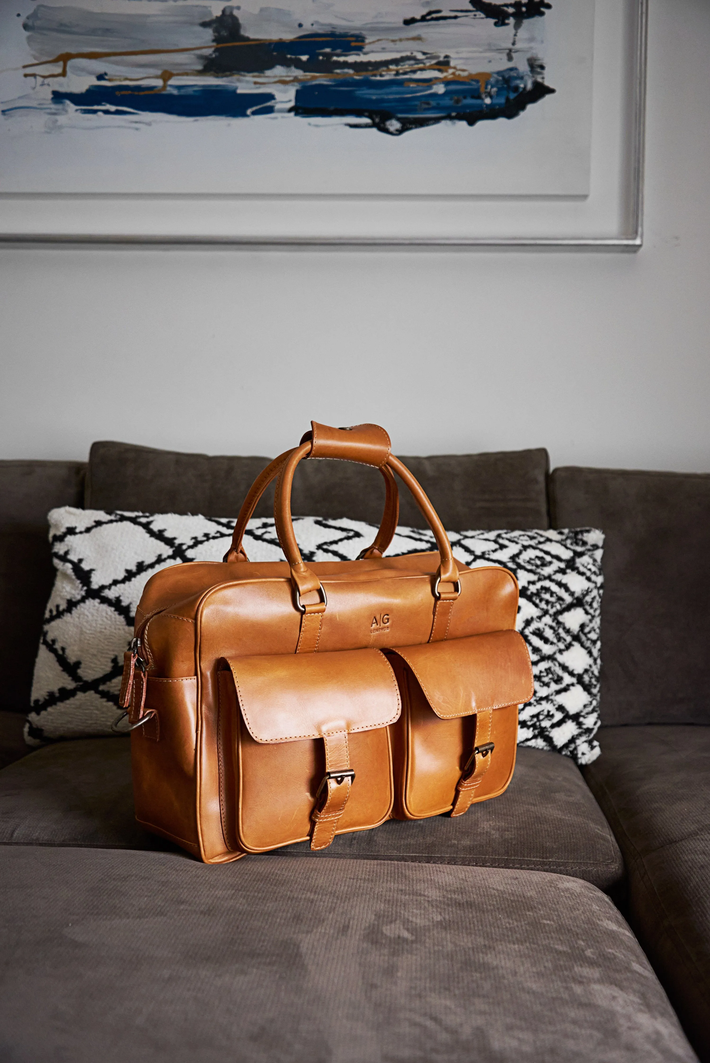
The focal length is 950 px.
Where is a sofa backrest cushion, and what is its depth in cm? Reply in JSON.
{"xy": [324, 487], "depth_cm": 125.8}
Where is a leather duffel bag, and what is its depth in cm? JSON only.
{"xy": [320, 680], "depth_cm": 82.1}
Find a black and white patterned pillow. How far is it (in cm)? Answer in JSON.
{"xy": [170, 540], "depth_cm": 110.9}
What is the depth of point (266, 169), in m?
1.419
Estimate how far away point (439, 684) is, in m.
0.875
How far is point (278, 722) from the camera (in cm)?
79.0
